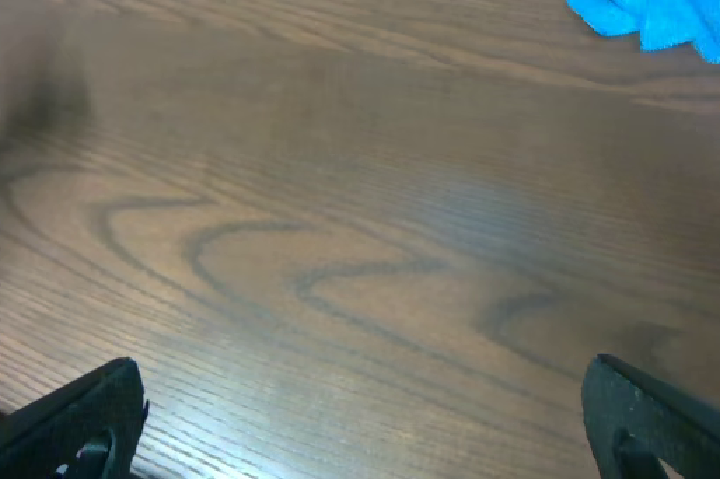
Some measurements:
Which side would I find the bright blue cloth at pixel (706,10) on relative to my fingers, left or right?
Pretty sure it's right.
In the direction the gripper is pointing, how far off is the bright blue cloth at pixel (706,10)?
Around 12.9 inches forward.
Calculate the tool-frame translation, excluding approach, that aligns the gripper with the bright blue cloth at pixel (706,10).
It's 10.9 inches right and 3.1 inches up in the gripper's frame.
